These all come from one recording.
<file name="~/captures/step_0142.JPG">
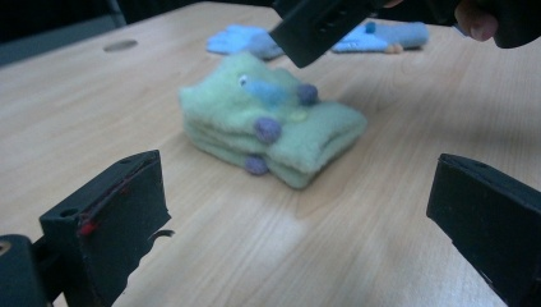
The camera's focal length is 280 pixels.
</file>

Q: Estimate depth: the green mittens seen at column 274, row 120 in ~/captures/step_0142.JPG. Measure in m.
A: around 0.164 metres
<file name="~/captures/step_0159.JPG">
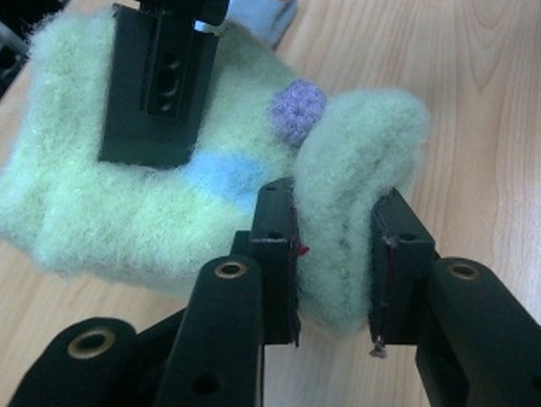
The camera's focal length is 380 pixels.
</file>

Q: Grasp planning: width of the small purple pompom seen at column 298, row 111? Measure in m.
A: around 0.012 metres
